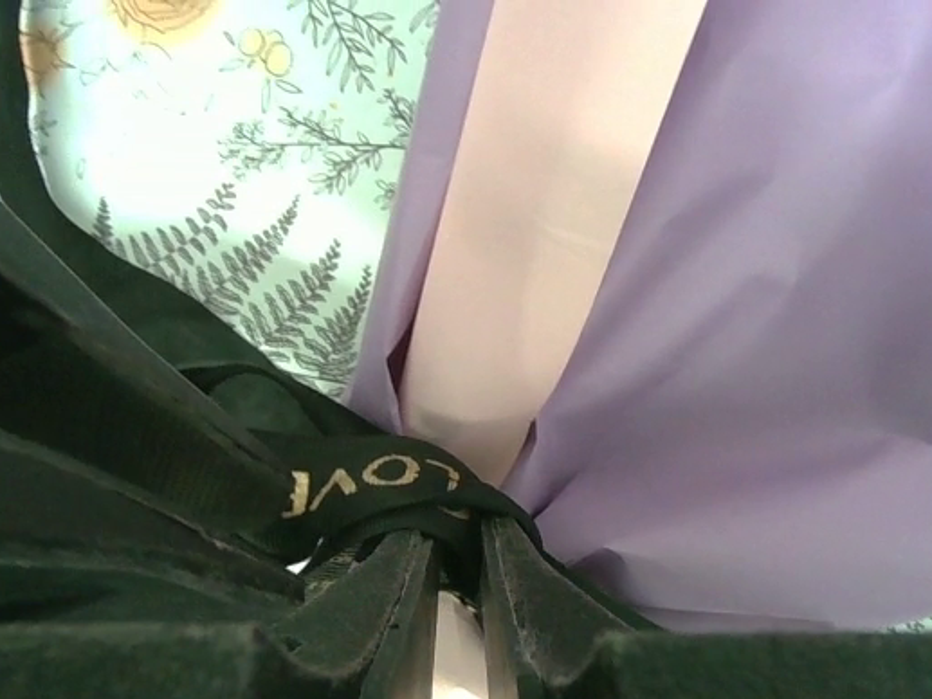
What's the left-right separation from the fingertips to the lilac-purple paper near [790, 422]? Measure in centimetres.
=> Something like 6.8 cm right.
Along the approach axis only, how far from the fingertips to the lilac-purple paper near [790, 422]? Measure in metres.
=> The lilac-purple paper near [790, 422] is 0.014 m ahead.
